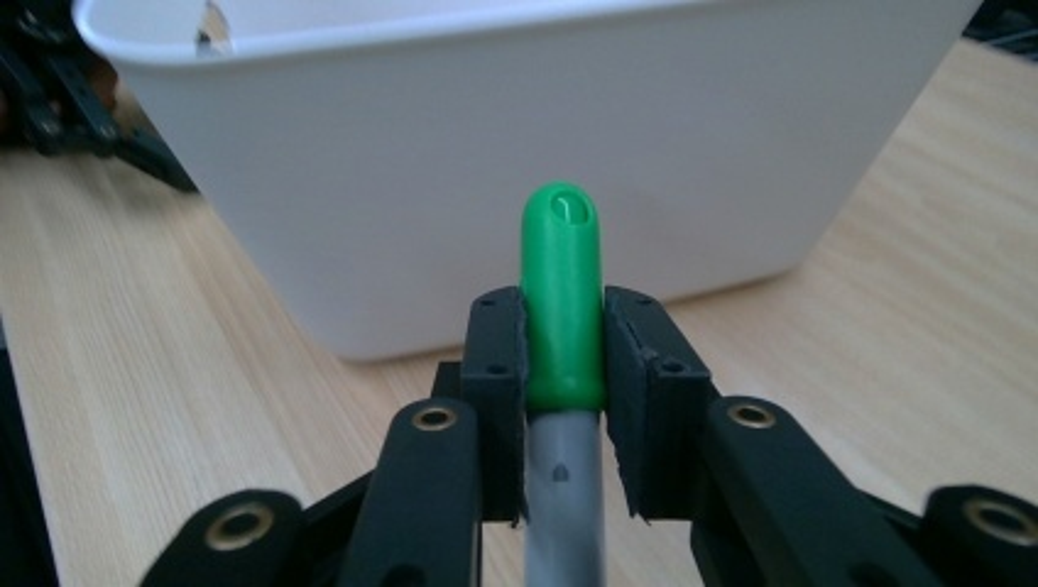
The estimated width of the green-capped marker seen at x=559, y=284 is 15 mm.
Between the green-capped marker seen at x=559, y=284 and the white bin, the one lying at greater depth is the white bin.
